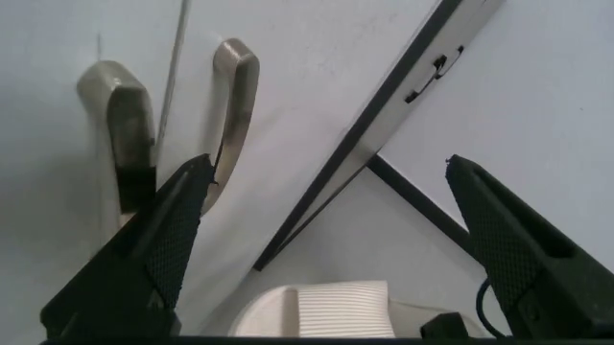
camera-to-surface at (607, 72) distance = 72.5 centimeters.
the surface at (545, 131) distance from lens = 84.0 centimeters.
point-to-point distance the surface at (412, 196)–the surface at (545, 131) = 43.5 centimeters.
distance from the surface at (489, 126) to the surface at (507, 159) = 11.4 centimeters.
depth to the surface at (507, 159) = 91.3 centimeters.
camera range to the surface at (573, 184) = 84.6 centimeters.
farther from camera (the surface at (406, 196) vs the surface at (489, 126)) = The surface at (406, 196).
